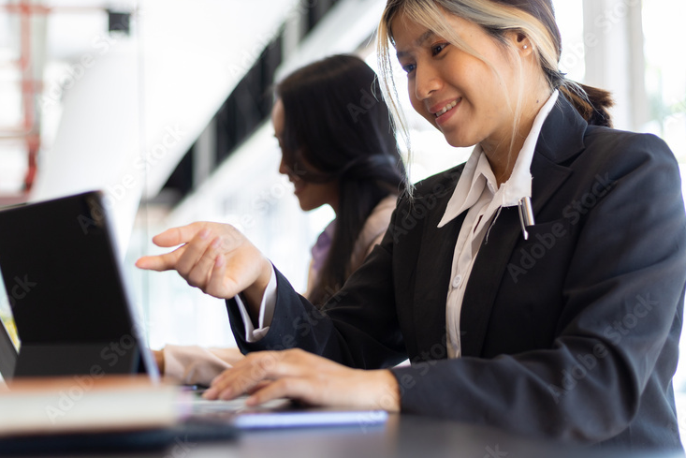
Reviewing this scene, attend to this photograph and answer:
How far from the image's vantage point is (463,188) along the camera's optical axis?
55.5 inches

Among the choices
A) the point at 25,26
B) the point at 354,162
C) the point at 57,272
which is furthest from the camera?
the point at 25,26

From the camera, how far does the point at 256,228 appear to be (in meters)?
9.44

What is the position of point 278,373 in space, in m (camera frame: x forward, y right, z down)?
(0.88, -0.07, 0.15)

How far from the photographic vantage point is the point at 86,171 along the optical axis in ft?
19.2

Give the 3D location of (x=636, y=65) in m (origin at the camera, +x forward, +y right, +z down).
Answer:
(2.70, 0.97, -0.54)

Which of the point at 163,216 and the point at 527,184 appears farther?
the point at 163,216

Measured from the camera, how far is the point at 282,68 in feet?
22.3

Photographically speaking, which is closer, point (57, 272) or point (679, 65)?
point (57, 272)

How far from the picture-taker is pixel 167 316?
13.3 m

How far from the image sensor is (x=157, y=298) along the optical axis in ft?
44.0

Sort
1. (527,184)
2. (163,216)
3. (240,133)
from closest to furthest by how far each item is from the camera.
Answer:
(527,184), (240,133), (163,216)

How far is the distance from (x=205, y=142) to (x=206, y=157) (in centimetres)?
26

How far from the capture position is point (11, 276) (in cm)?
109

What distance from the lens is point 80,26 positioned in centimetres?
571

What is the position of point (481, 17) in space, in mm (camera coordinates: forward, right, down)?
(1303, 220, -336)

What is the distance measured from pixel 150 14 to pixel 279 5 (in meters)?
0.88

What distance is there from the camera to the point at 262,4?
5.50 m

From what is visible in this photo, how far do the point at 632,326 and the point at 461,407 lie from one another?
0.24m

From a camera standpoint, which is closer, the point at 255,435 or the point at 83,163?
the point at 255,435

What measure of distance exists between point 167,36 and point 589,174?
5222 millimetres

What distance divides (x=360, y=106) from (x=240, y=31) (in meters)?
4.03

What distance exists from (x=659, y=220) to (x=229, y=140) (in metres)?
8.36
